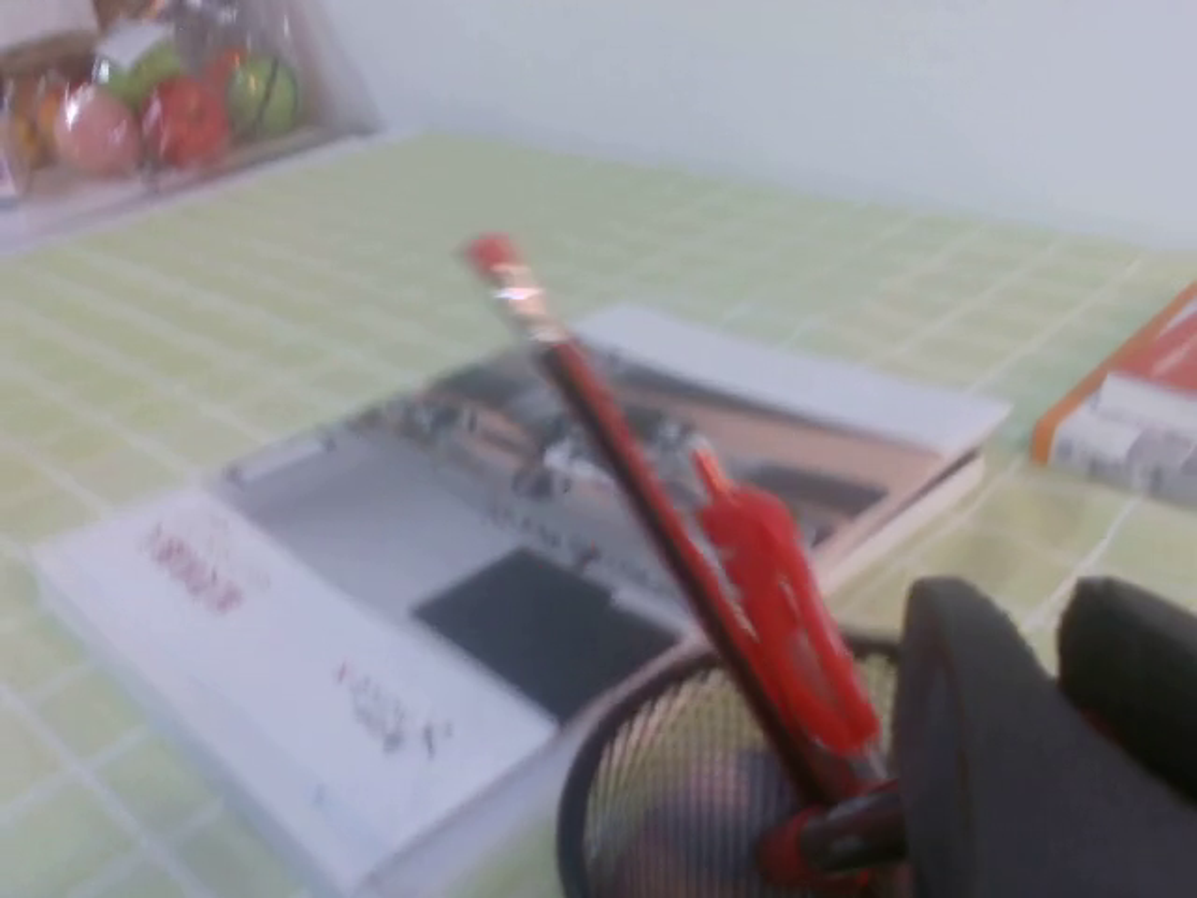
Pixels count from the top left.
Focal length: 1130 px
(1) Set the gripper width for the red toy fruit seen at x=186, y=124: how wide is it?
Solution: 3.2 in
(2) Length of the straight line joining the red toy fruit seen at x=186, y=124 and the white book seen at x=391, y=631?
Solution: 34.5 in
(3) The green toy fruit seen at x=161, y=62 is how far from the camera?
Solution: 42.4 in
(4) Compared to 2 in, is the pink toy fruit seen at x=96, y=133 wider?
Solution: yes
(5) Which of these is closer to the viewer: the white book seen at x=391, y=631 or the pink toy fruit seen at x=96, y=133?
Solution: the white book
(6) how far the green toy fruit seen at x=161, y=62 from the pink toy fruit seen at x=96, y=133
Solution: 3.7 in
